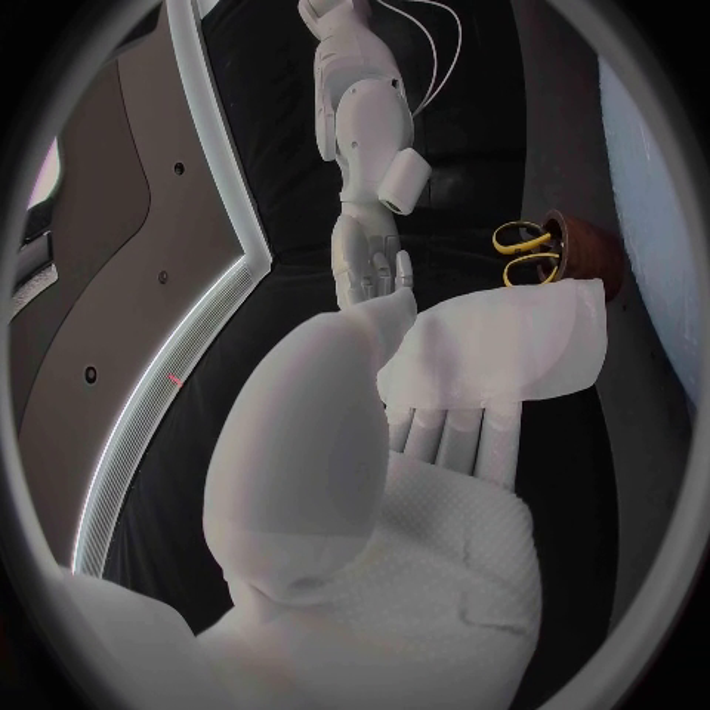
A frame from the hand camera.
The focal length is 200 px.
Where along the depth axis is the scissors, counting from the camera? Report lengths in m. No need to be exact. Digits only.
0.21
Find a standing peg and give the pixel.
not in the image
